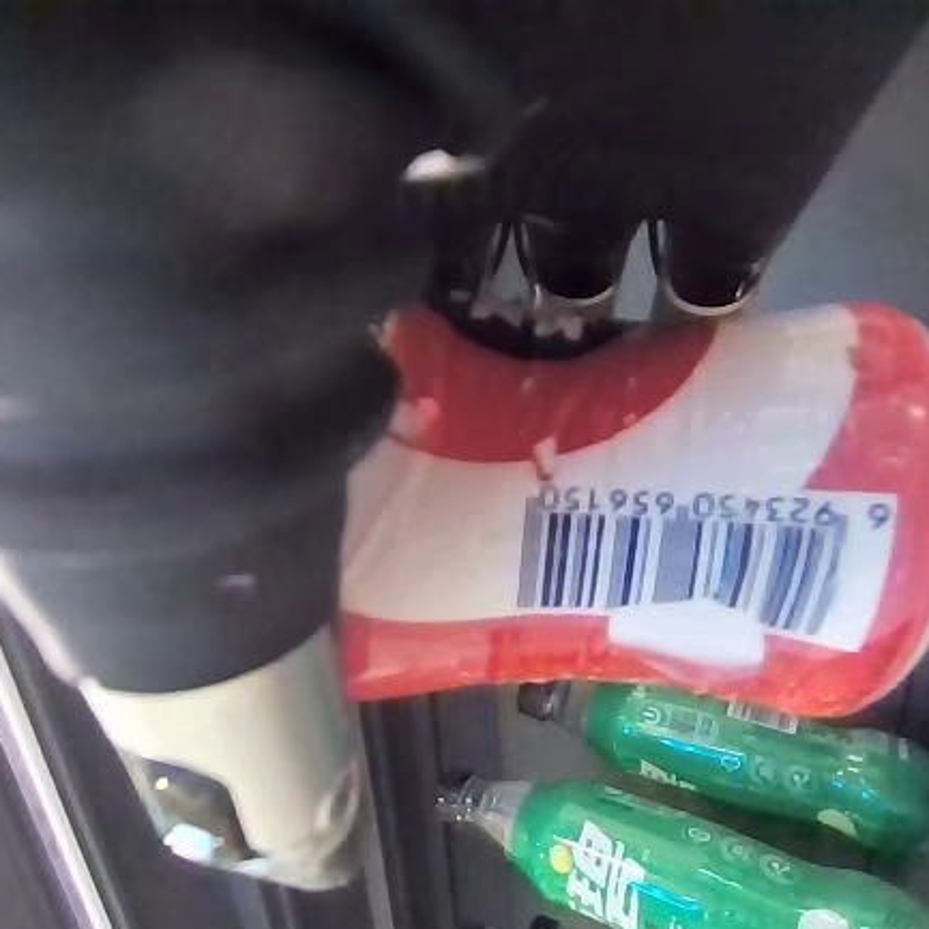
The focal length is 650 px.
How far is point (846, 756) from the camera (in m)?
0.297
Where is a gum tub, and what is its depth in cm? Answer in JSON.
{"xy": [655, 537], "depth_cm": 8.5}
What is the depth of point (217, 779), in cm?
7.0
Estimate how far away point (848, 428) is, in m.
0.081
